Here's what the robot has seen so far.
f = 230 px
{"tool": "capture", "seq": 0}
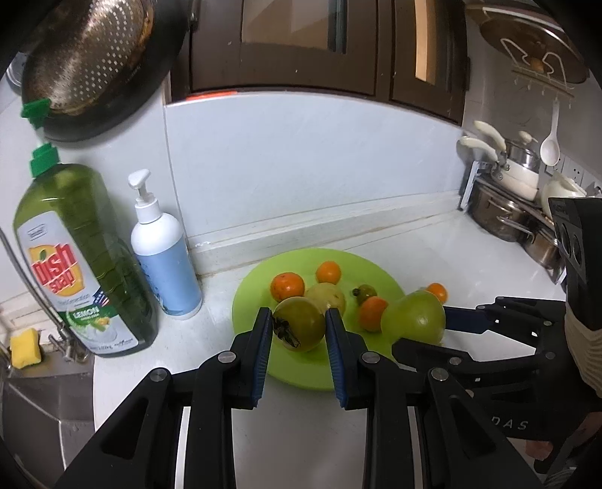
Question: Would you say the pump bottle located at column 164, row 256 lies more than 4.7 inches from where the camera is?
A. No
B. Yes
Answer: B

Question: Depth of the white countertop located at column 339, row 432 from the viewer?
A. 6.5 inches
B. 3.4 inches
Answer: A

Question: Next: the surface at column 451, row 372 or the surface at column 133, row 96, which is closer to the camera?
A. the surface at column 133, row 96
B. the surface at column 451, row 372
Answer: B

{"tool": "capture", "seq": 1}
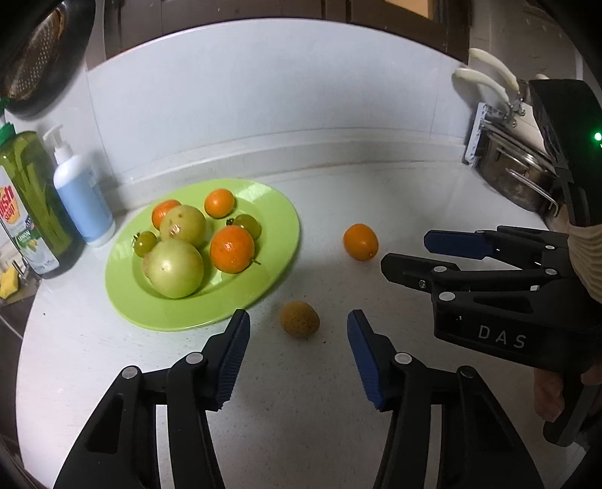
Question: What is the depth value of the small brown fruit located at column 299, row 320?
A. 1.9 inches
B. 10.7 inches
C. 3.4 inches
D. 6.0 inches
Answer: D

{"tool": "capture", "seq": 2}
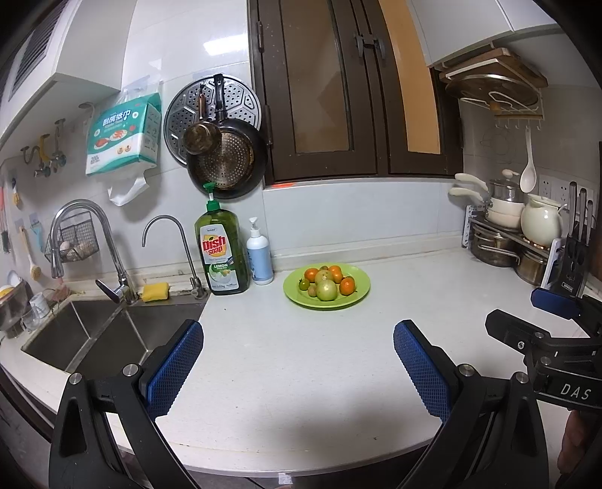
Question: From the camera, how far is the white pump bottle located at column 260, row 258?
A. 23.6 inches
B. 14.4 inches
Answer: A

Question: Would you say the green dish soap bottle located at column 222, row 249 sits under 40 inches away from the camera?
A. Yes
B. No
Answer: A

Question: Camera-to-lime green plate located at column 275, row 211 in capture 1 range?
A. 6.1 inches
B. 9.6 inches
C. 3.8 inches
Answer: B

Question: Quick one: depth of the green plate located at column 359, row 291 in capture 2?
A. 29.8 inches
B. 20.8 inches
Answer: B

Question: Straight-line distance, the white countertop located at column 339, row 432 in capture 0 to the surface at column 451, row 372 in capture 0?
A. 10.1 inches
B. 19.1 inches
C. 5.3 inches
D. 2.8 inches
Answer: C

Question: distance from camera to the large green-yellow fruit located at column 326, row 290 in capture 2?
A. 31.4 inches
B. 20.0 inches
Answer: B

